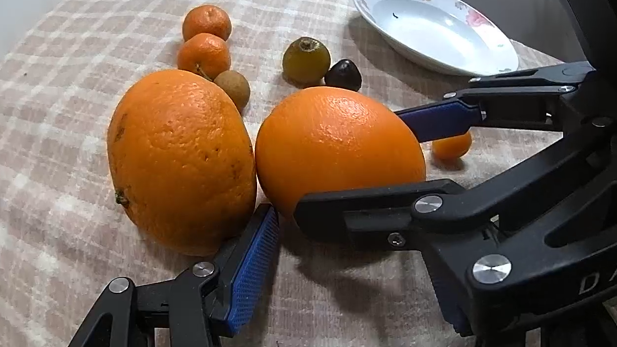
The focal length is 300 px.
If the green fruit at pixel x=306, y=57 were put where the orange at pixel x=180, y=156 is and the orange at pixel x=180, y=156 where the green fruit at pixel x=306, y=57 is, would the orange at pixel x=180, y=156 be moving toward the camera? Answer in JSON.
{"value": "no"}
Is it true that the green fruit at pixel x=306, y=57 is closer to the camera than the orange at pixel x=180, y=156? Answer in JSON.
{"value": "no"}
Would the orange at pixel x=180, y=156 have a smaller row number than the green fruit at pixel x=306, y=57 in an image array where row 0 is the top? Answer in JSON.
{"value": "no"}
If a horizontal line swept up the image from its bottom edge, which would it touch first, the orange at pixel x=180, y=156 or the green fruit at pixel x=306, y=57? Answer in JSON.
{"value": "the orange"}
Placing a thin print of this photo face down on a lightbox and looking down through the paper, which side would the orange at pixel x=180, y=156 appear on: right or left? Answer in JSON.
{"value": "right"}
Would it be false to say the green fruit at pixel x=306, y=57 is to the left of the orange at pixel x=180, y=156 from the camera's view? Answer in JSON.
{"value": "yes"}
